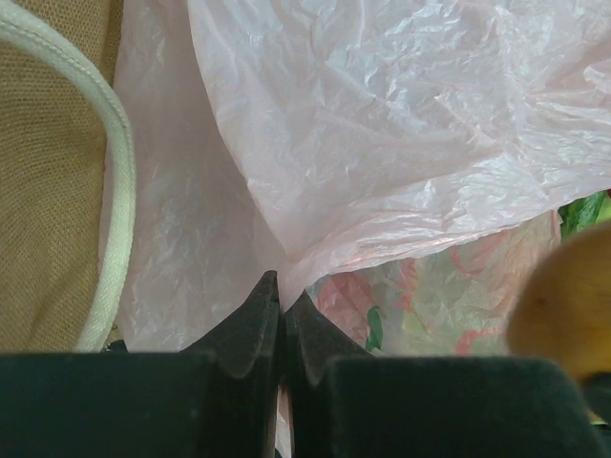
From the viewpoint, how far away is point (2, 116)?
173 millimetres

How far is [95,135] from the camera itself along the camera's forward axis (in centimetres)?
25.4

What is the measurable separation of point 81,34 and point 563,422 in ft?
0.863

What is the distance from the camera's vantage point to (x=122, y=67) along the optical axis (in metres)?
0.263

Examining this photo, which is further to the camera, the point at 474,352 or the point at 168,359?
the point at 474,352

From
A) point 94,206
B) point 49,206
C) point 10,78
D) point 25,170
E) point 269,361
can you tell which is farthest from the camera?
point 94,206

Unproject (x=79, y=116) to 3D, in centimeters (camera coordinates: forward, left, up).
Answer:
(23.4, 13.2, 6.5)

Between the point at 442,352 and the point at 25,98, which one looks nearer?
the point at 25,98

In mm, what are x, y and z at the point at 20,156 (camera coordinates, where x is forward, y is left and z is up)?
(191, 137, 35)

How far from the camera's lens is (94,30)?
0.229 metres

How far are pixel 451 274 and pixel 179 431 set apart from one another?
11.18 inches

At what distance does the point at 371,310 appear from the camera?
327 mm

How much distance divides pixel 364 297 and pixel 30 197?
0.783ft

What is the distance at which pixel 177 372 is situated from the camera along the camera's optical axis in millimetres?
32

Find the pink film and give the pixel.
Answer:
(387,143)

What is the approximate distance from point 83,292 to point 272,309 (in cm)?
23.1

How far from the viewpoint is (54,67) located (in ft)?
0.494

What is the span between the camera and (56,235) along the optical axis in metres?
0.242
